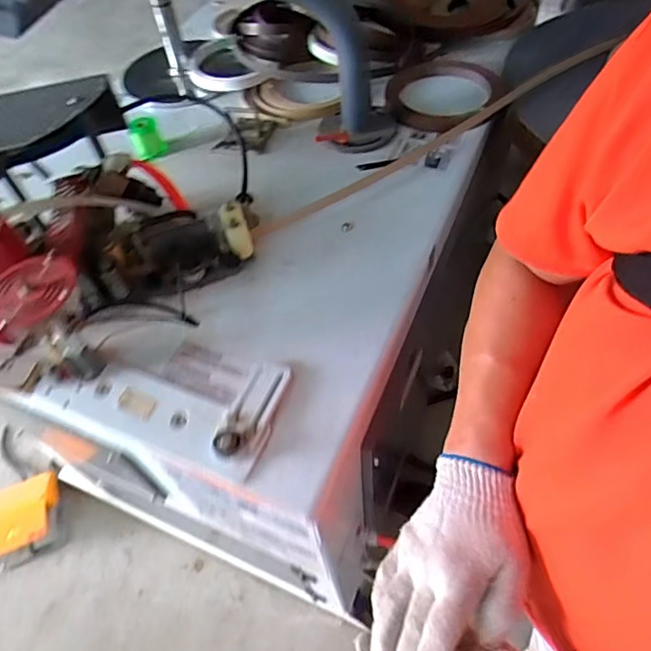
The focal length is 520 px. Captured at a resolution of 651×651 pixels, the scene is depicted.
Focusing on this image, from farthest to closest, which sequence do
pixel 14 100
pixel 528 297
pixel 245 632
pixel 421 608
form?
1. pixel 245 632
2. pixel 14 100
3. pixel 528 297
4. pixel 421 608

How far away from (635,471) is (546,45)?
116.6 centimetres

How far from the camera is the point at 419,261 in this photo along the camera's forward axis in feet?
2.861

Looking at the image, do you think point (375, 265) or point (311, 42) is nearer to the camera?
point (375, 265)

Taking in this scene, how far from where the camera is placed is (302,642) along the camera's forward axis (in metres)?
1.269

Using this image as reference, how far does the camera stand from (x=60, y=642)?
1.298 meters

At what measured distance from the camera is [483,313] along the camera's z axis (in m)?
0.480

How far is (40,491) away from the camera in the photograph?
146.2 centimetres

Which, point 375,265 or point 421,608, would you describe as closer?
point 421,608

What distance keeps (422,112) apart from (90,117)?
63.7 cm

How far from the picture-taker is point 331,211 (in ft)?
2.962

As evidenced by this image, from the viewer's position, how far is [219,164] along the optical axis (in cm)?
105.5

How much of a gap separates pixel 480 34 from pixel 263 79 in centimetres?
52.0

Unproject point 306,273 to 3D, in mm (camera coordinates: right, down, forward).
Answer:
(-32, -85, 845)

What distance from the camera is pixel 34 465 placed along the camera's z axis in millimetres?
1557

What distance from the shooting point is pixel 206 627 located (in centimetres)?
129.4

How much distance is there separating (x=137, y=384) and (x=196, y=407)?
9.3cm

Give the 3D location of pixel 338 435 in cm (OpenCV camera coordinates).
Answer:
(1.8, 14.9, 71.0)

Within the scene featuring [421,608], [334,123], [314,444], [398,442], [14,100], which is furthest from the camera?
[398,442]

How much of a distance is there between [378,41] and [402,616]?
1040 millimetres

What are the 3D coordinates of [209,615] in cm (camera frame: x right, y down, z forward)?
(-29.0, 72.6, 131.7)

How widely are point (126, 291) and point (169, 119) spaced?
485 millimetres

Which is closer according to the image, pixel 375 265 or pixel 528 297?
pixel 528 297
